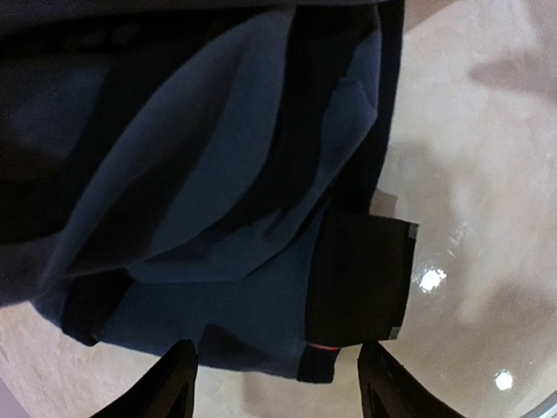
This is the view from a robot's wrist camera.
distance the surface at (39, 344) and the surface at (364, 347)
Options: 389 mm | 182 mm | 266 mm | 125 mm
Answer:
266 mm
For this image, determine the depth of the dark hem located at (361, 279).
Options: 43 mm | 82 mm
Answer:
82 mm
Distance of the surface at (49, 360) from camera < 310 mm?
Options: Yes | No
Answer:
Yes
Tell me which of the surface at (215, 198) and the surface at (324, 208) is more distant from the lens.
Options: the surface at (215, 198) | the surface at (324, 208)
Answer:
the surface at (324, 208)
Identify whichever of the surface at (183, 359) and the surface at (39, 344) lies farther from the camera.
Options: the surface at (183, 359) | the surface at (39, 344)
Answer:
the surface at (39, 344)
Is the surface at (364, 347) nearer than 61 mm to the camera or not?
Options: No | Yes
Answer:
No
